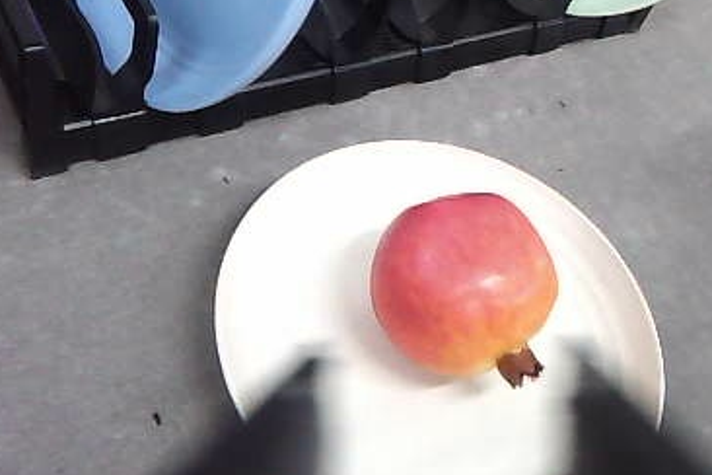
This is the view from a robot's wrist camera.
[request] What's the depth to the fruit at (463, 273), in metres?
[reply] ~0.345 metres
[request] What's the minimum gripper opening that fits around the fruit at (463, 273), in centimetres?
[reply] ~7.7 centimetres
